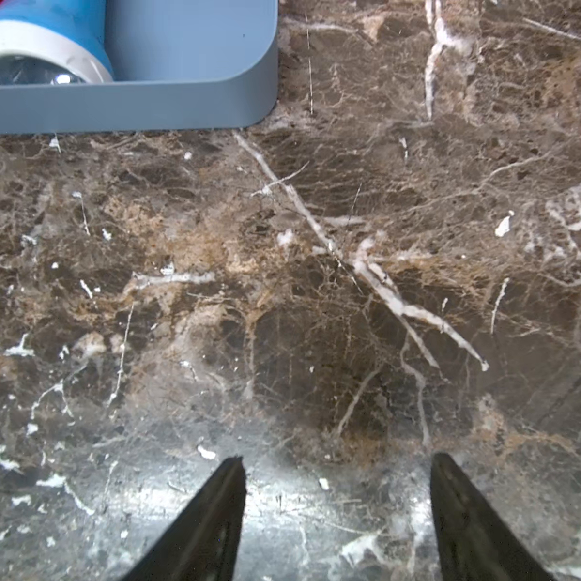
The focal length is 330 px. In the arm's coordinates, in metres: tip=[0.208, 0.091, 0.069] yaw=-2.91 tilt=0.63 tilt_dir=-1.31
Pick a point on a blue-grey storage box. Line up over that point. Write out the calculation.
Blue-grey storage box: pixel (194, 51)
Going straight down, the gripper lands at: (341, 425)
Gap right in the picture ≈ -0.084 m
Gap up in the picture ≈ 0.185 m
Picture right, in the arm's axes = (cos(yaw), sin(yaw)) = (cos(-2.91), sin(-2.91)) = (-0.973, -0.230)
Picture up, in the arm's axes = (-sin(yaw), cos(yaw)) = (0.230, -0.973)
Move = gap right · picture right + gap up · picture up = -0.084 · (-0.973, -0.230) + 0.185 · (0.230, -0.973) = (0.124, -0.161) m
Target = tip + move = (0.208, 0.091) + (0.124, -0.161) = (0.332, -0.070) m
Length of the move = √(0.124² + (-0.161)²) = 0.203 m
Lined up to begin with (within 0.02 m)? 0.203 ≥ 0.02, so no
